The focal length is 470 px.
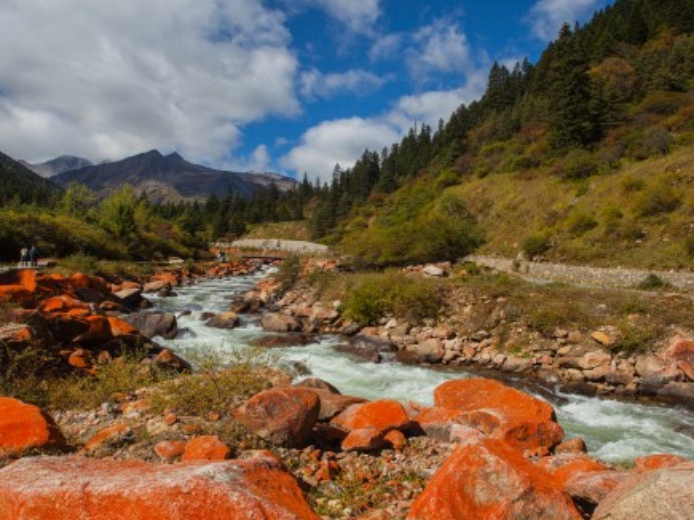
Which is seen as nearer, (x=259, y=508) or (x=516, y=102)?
(x=259, y=508)

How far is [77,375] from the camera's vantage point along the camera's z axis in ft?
30.2

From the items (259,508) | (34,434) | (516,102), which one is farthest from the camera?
(516,102)

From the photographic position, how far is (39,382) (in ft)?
27.4

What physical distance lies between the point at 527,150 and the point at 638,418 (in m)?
50.3

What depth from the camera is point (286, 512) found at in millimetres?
2341

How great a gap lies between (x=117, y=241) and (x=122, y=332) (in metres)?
38.8

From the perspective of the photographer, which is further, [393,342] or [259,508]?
[393,342]

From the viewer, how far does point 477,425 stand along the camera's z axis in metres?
7.36

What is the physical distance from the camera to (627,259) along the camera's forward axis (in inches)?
1122

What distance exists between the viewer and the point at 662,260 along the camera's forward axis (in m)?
26.4

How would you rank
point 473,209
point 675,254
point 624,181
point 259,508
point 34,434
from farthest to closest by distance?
point 473,209 → point 624,181 → point 675,254 → point 34,434 → point 259,508

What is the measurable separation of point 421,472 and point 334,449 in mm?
1320

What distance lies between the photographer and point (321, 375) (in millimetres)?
12809

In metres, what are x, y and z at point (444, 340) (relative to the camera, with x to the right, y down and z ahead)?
(3.30, 2.79, 16.06)

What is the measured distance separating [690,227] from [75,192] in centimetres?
6735

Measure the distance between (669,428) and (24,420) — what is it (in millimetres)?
11389

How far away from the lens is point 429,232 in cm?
3816

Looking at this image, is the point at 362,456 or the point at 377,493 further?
the point at 362,456

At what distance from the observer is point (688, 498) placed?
11.2 feet

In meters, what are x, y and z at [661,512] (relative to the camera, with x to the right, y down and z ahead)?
(2.27, 1.84, 3.39)

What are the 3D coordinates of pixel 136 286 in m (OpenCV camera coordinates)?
(-11.63, 1.52, 25.79)

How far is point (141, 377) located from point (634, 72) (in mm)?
67558
